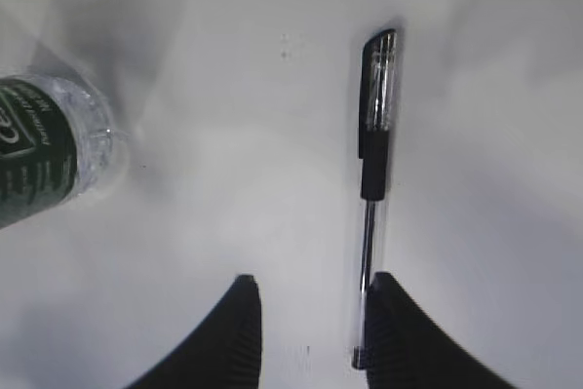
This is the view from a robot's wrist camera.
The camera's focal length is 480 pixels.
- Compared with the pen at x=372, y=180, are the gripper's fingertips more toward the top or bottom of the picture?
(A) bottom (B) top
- A
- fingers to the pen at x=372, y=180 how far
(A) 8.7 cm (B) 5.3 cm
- A
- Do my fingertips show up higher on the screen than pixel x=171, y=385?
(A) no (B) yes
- B
